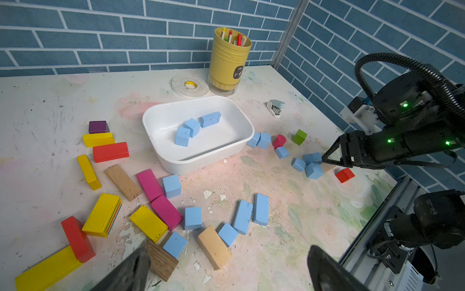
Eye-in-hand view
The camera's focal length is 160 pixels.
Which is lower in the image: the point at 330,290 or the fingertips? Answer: The point at 330,290
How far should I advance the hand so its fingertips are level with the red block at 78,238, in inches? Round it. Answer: 4
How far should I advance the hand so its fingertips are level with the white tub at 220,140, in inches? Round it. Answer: 14
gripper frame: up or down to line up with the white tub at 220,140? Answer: down
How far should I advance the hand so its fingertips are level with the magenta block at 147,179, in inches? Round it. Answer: 8
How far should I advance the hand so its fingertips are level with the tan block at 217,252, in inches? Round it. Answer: 4
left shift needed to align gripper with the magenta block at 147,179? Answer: Yes
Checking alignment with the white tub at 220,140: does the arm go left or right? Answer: left
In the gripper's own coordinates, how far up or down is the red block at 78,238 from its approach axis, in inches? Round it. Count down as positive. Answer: 4
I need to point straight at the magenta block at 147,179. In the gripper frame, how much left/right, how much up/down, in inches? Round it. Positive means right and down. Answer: -6, 4
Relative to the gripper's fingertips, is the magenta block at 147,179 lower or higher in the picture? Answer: Higher
